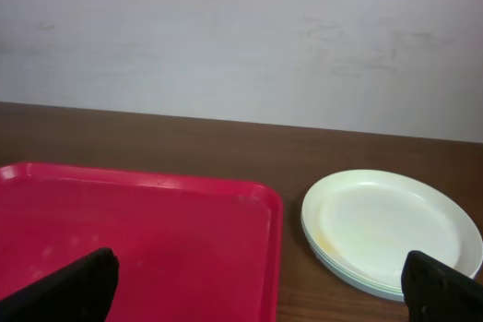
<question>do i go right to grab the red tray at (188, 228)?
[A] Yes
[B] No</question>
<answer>B</answer>
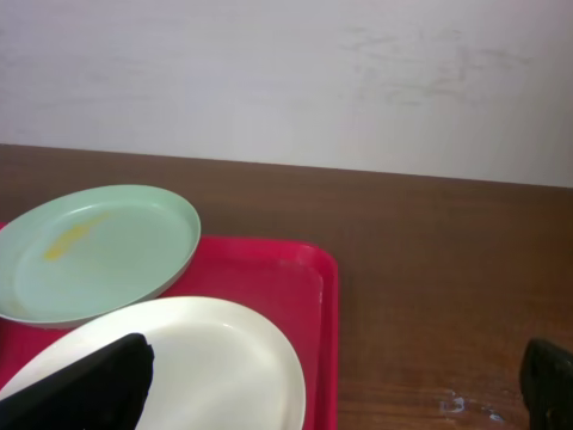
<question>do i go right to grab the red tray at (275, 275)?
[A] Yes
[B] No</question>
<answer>B</answer>
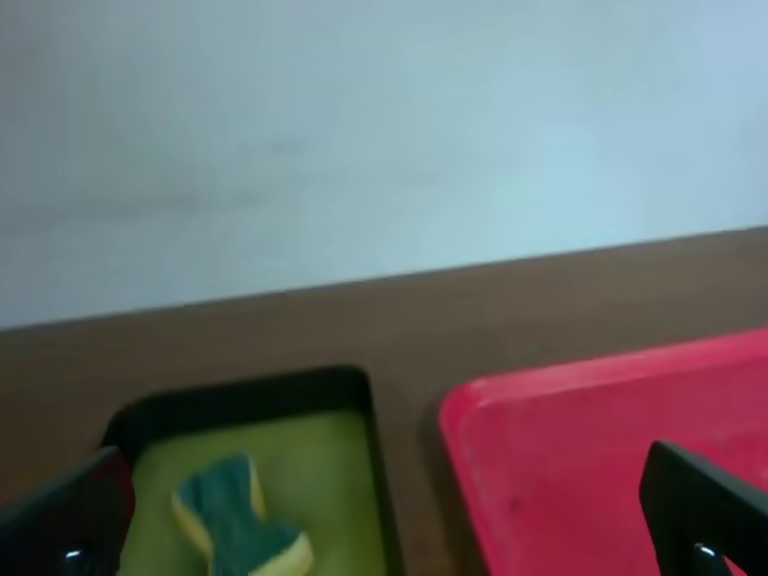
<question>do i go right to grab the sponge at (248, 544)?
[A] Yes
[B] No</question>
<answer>B</answer>
